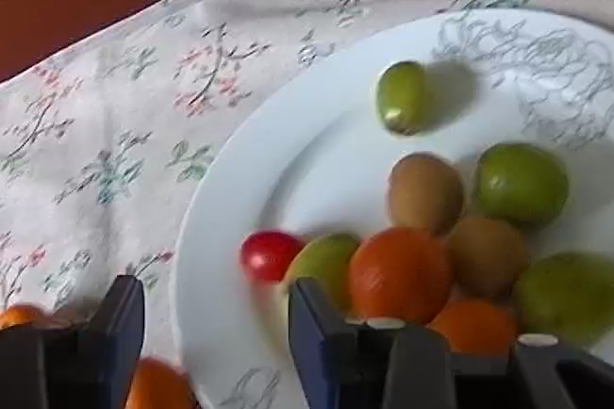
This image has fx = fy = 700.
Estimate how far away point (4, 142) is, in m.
0.42
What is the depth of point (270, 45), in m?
0.35
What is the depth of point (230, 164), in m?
0.29
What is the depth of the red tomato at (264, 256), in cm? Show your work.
Physical size ≈ 2.2 cm
Edge pixels: (250, 281), (281, 230)
Size in pixels = √((281 − 250)² + (281 − 230)²) = 60 px
Distance = focal length × physical size ÷ size in pixels = 700 × 2.2 ÷ 60 = 25.7 cm
